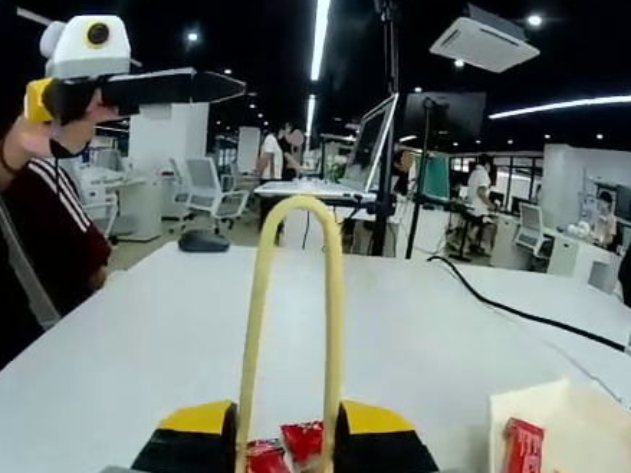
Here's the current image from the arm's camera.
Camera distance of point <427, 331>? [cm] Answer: Around 32.1 cm.
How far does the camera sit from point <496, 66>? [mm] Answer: The camera is 2504 mm from point <496, 66>.
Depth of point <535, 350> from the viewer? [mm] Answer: 282 mm from the camera.
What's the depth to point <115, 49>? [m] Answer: It's roughly 0.183 m from the lens.
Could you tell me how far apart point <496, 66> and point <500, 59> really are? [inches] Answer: It comes to 8.4 in.
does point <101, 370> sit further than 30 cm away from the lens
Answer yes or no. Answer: No.
